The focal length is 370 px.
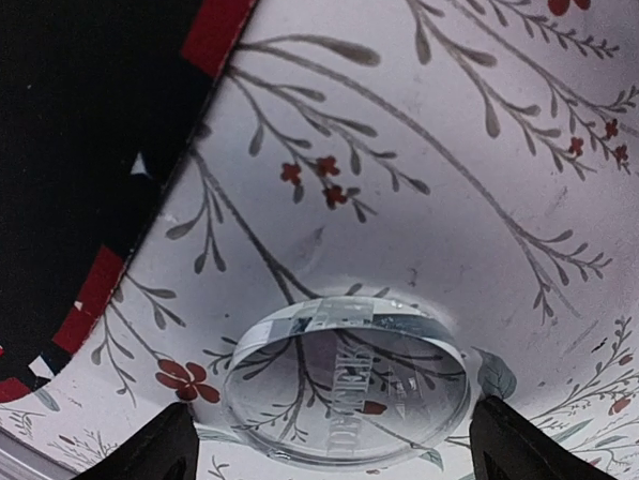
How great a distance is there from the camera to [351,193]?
0.063 m

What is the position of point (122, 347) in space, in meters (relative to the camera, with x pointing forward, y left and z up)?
(0.083, 0.051, -0.028)

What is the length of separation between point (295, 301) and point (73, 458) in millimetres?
154

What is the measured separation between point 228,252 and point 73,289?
0.043 m

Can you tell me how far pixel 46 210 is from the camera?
2.51 inches

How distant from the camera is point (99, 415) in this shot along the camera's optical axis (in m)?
0.101

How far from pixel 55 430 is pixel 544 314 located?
183 mm

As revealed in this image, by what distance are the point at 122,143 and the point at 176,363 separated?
0.056 metres

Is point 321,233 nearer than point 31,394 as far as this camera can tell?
Yes

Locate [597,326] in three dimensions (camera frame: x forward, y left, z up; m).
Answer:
(0.077, -0.075, -0.024)

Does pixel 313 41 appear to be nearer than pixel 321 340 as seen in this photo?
Yes

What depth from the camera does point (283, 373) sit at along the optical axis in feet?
0.264

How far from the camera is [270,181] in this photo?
0.204 feet

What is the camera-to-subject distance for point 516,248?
67 mm

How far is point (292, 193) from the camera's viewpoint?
0.063 m

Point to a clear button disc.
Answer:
(344, 393)

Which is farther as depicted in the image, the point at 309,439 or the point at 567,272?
the point at 309,439

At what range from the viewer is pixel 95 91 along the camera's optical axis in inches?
2.09
